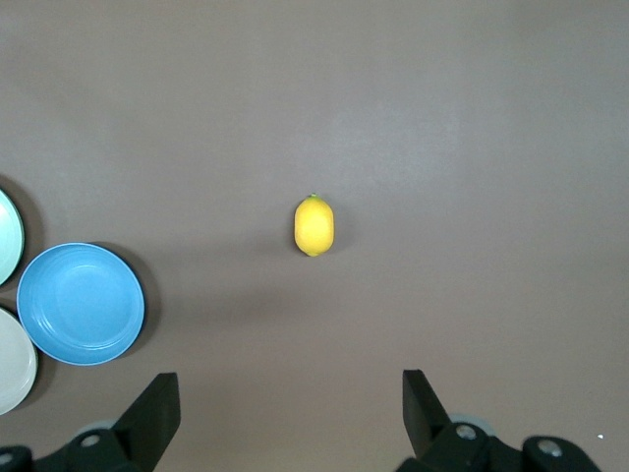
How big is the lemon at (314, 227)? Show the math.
Real size: about 8.9 cm
Edges: (314, 194), (314, 256)
Apparent size = 256 - 194 = 62 px
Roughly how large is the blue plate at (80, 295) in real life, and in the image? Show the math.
Real size: about 19.8 cm
Edges: (17, 304), (143, 304)
Apparent size = 143 - 17 = 126 px
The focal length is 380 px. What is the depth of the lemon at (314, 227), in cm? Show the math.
Distance = focal length * real size / apparent size = 380 * 8.9 / 62 = 54.5 cm
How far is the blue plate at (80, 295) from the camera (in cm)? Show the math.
Distance = focal length * real size / apparent size = 380 * 19.8 / 126 = 59.7 cm
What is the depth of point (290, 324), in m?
0.614
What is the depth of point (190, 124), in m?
0.574
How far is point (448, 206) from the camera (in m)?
0.589
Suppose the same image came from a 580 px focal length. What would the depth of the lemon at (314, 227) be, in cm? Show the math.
Distance = focal length * real size / apparent size = 580 * 8.9 / 62 = 83.3 cm
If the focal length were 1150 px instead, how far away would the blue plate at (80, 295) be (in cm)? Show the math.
Distance = focal length * real size / apparent size = 1150 * 19.8 / 126 = 180.7 cm
